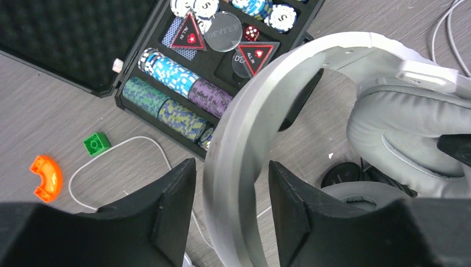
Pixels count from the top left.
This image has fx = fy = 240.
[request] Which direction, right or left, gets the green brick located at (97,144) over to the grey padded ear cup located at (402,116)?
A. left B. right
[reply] B
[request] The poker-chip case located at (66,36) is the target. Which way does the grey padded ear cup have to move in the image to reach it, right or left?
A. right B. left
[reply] B
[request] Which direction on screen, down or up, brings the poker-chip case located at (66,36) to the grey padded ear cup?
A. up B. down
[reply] B
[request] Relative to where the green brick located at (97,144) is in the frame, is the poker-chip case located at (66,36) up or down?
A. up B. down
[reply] A
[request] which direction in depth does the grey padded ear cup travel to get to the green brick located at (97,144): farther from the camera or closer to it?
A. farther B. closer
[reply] A
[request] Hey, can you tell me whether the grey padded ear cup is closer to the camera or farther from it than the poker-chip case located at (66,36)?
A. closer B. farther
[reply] A
